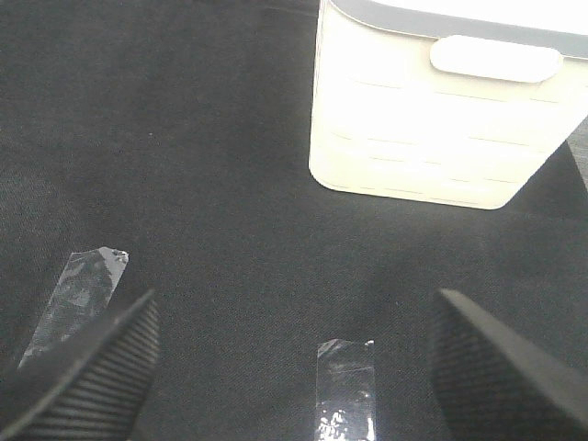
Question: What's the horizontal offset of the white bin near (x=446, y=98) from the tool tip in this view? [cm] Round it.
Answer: 12 cm right

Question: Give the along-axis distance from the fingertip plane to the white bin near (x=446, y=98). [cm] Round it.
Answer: 26 cm

